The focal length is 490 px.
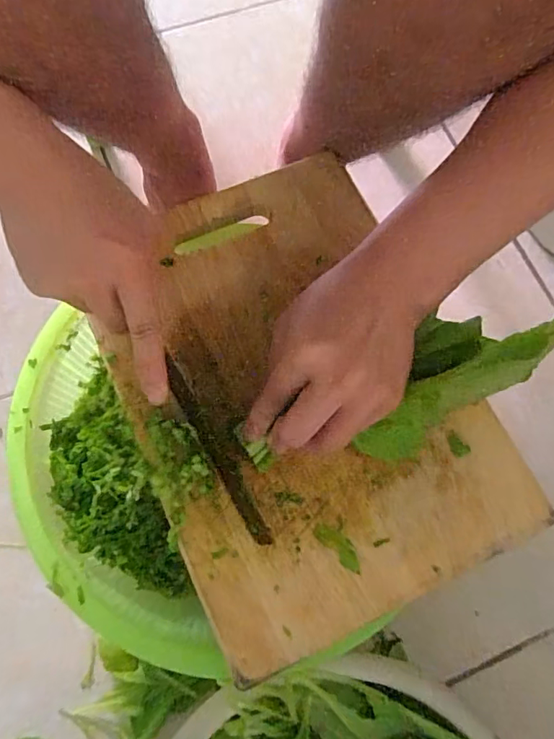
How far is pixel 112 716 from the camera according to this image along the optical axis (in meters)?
0.40

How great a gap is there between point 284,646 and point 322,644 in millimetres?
25

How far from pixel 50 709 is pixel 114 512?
7.99 inches

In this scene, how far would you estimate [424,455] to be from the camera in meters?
0.35

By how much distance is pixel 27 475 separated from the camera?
13.69 inches

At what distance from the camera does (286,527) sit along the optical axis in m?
0.33

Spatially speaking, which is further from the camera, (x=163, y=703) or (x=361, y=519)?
(x=163, y=703)

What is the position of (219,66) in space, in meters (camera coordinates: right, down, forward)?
(-0.074, -0.383, 0.632)

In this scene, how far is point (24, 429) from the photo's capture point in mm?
357

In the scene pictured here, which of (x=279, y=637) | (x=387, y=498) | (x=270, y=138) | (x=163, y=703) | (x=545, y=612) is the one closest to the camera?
(x=279, y=637)

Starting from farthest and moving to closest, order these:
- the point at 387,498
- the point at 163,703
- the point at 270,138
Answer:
1. the point at 270,138
2. the point at 163,703
3. the point at 387,498

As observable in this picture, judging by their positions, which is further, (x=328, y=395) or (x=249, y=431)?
(x=249, y=431)

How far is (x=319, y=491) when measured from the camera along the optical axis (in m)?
0.34

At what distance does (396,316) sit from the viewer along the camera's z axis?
0.29m

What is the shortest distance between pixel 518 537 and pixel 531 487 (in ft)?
0.12

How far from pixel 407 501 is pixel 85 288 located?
25.5cm

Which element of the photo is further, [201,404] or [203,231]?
[203,231]

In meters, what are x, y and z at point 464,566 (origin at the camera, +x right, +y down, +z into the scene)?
(0.124, 0.131, 0.328)

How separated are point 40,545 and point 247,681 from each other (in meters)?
0.17

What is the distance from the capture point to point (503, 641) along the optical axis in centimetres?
44.2

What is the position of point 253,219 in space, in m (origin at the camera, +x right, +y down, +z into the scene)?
(-0.020, -0.124, 0.412)

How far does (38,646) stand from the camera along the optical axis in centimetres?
42.0

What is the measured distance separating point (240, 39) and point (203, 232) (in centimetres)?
40.1
